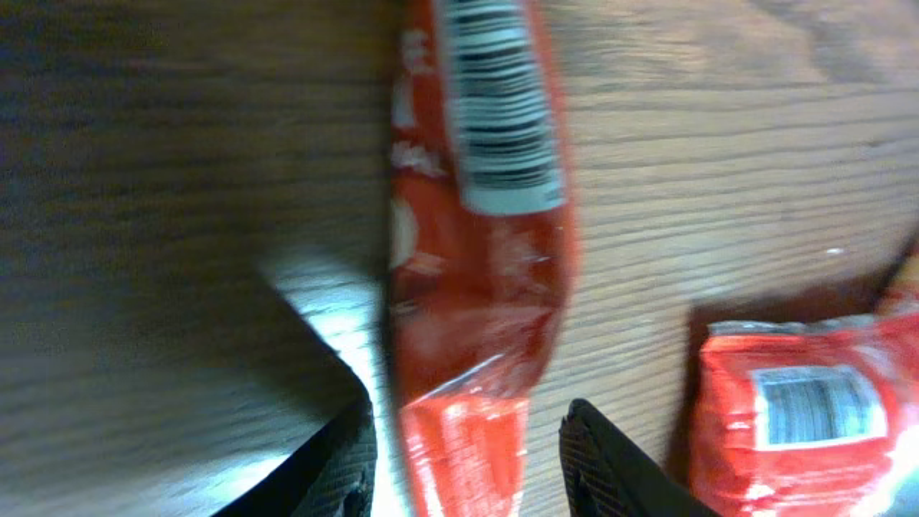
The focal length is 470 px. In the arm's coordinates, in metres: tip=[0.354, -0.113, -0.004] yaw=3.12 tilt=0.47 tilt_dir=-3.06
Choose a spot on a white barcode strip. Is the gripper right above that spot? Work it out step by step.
White barcode strip: pixel (819, 402)
Spot straight below the gripper: (458, 423)
Error right in the image ≈ 0.103 m
Error up in the image ≈ -0.019 m (measured parallel to the ground, though from here the point appears above the landing spot)
Image right, in the arm's axes = (cos(yaw), sin(yaw)) = (cos(3.12), sin(3.12)) = (-1.000, 0.022)
Image up, in the arm's axes = (-sin(yaw), cos(yaw)) = (-0.022, -1.000)
Move = error right × image right + error up × image up = 0.103 × (-1.000, 0.022) + (-0.019) × (-0.022, -1.000) = (-0.103, 0.021) m
Target = tip + move = (0.354, -0.113) + (-0.103, 0.021) = (0.251, -0.092) m
Length of the move = √((-0.103)² + 0.021²) = 0.105 m
Lined up (within 0.02 m)? 0.105 ≥ 0.02, so no
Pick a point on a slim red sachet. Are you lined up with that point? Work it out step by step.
Slim red sachet: pixel (483, 221)
Spot straight below the gripper: (458, 423)
Error right in the image ≈ -0.002 m
Error up in the image ≈ 0.048 m
Image right, in the arm's axes = (cos(yaw), sin(yaw)) = (cos(3.12), sin(3.12)) = (-1.000, 0.022)
Image up, in the arm's axes = (-sin(yaw), cos(yaw)) = (-0.022, -1.000)
Move = error right × image right + error up × image up = -0.002 × (-1.000, 0.022) + 0.048 × (-0.022, -1.000) = (0.001, -0.048) m
Target = tip + move = (0.354, -0.113) + (0.001, -0.048) = (0.355, -0.161) m
Length of the move = √(0.001² + (-0.048)²) = 0.048 m
Lined up (within 0.02 m)? 0.048 ≥ 0.02, so no
